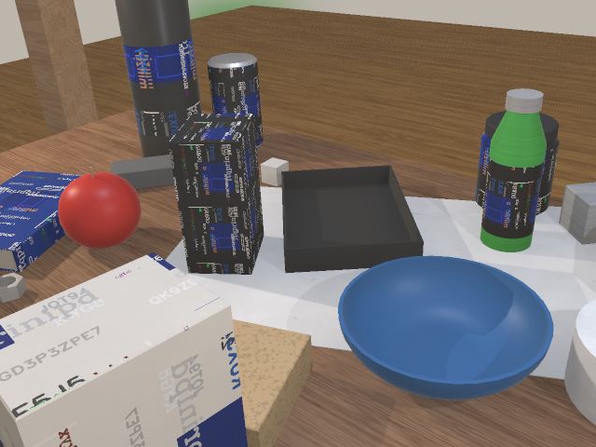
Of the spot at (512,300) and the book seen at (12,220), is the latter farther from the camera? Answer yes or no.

Yes.

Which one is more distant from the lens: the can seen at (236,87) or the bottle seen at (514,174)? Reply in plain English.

In this photo, of the can seen at (236,87) and the bottle seen at (514,174), the more distant one is the can.

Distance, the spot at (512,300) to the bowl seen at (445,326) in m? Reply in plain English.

The real-world distance between the spot at (512,300) and the bowl seen at (445,326) is approximately 0.055 m.

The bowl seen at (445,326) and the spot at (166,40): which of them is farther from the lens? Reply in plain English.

Checking the bowl seen at (445,326) against the spot at (166,40), the farther from the camera turns out to be the spot at (166,40).

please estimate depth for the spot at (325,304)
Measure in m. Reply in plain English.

The spot at (325,304) lies at roughly 0.524 m from the camera.

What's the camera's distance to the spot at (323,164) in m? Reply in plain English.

From where the picture was taken, the spot at (323,164) is about 0.793 m away.

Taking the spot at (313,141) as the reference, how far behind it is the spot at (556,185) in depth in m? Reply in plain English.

The depth of the spot at (556,185) exceeds that of the spot at (313,141) by 1.525 m.

